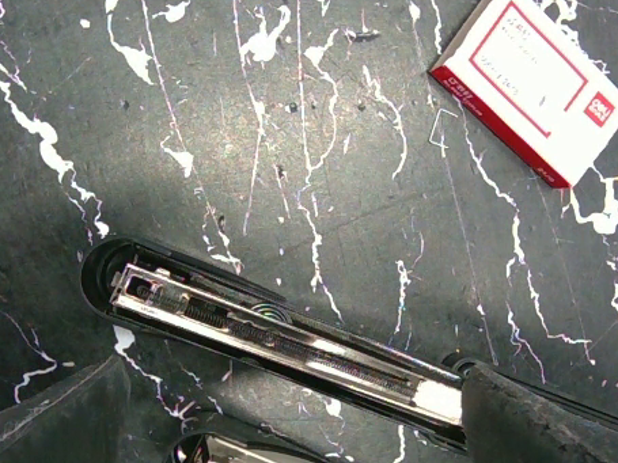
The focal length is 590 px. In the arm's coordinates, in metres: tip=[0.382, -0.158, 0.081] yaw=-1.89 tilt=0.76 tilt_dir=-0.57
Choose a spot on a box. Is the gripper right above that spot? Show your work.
Box: pixel (519, 73)
Where the gripper would land: (259, 338)
Error right in the picture ≈ 0.094 m
Error up in the picture ≈ 0.090 m
Picture right, in the arm's axes = (cos(yaw), sin(yaw)) = (cos(-1.89), sin(-1.89)) = (-0.314, -0.949)
Picture up, in the arm's axes = (-sin(yaw), cos(yaw)) = (0.949, -0.314)
Move = error right × picture right + error up × picture up = 0.094 × (-0.314, -0.949) + 0.090 × (0.949, -0.314) = (0.056, -0.117) m
Target = tip + move = (0.382, -0.158) + (0.056, -0.117) = (0.438, -0.275) m
Length of the move = √(0.056² + (-0.117)²) = 0.130 m
Lined up (within 0.02 m)? 0.130 ≥ 0.02, so no
